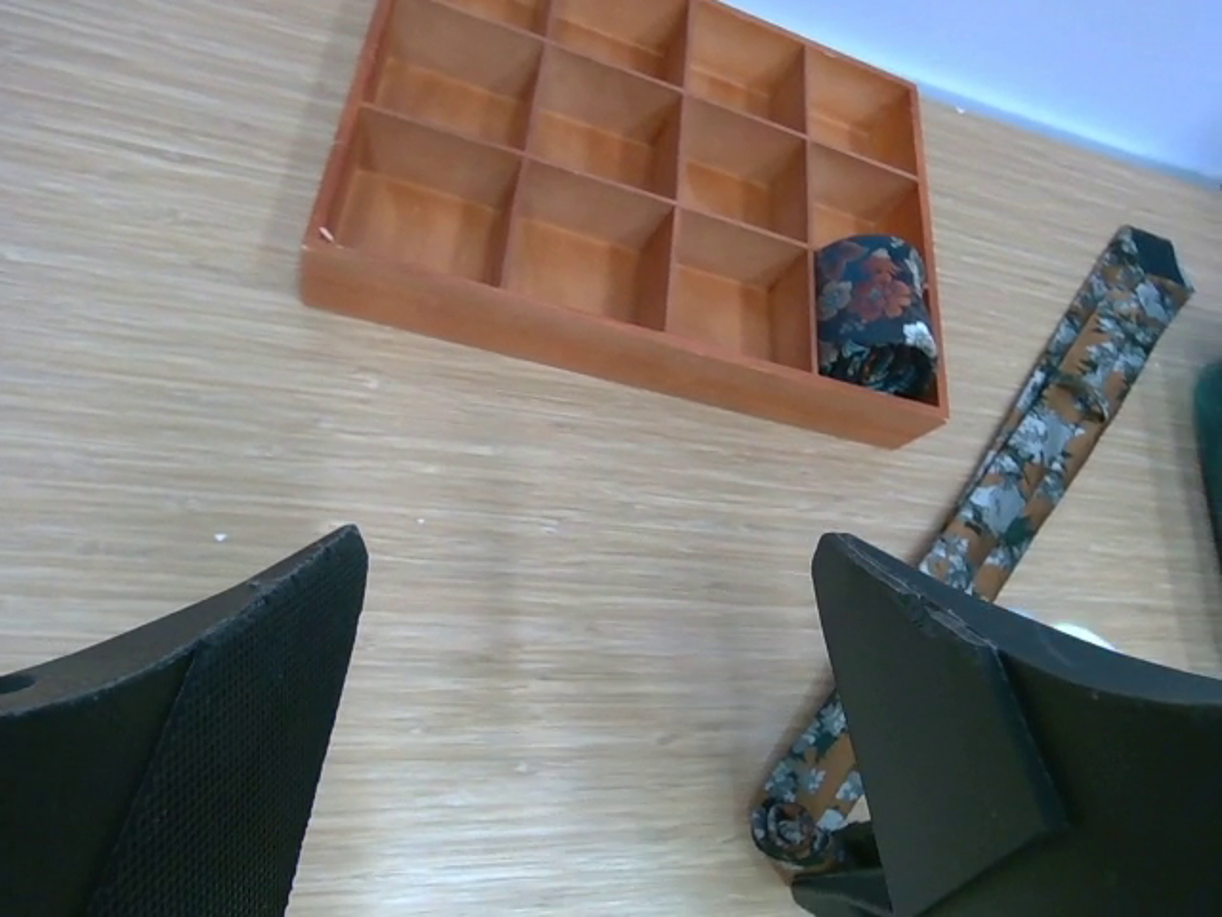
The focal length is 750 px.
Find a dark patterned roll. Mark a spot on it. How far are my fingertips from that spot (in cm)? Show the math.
Where the fingertips would meet: pixel (595, 554), depth ≈ 14.9 cm
Dark patterned roll: pixel (875, 325), depth ≈ 38.0 cm
Ahead = object depth − fingertip depth = 38.0 − 14.9 = 23.1 cm
Right of the fingertips ≈ 13.7 cm
Down from the fingertips ≈ -8.8 cm
Total distance = √(ahead² + right² + down²) = √(23.1² + 13.7² + (-8.8)²) = 28.3 cm
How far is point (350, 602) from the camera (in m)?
0.14
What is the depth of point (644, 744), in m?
0.34
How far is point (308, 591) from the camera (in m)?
0.12
